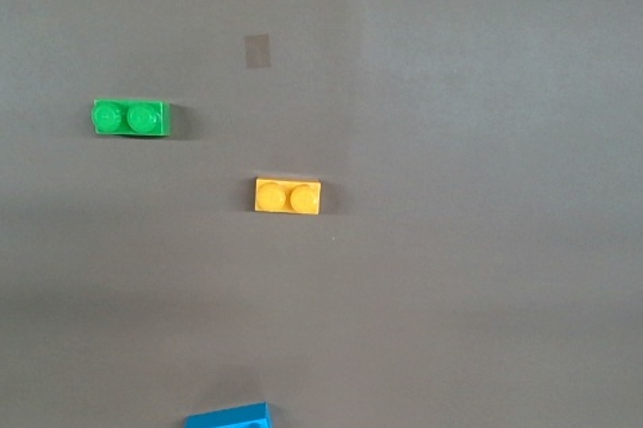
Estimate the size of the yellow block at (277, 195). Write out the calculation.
Actual span ~ 6.1 cm
Edge pixels: (255, 194), (318, 198)
Span in pixels = sqrt((318 - 255)**2 + (198 - 194)**2) = 63 px
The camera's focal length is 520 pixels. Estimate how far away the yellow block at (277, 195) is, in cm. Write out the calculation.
Distance from the camera = focal length * actual span / span in pixels = 520 * 6.1 / 63 = 50.3 cm
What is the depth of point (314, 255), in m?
0.556
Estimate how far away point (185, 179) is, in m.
0.532
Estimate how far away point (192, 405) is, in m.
0.595
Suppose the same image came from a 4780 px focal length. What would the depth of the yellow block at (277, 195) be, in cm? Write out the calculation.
Distance from the camera = focal length * actual span / span in pixels = 4780 * 6.1 / 63 = 462.8 cm
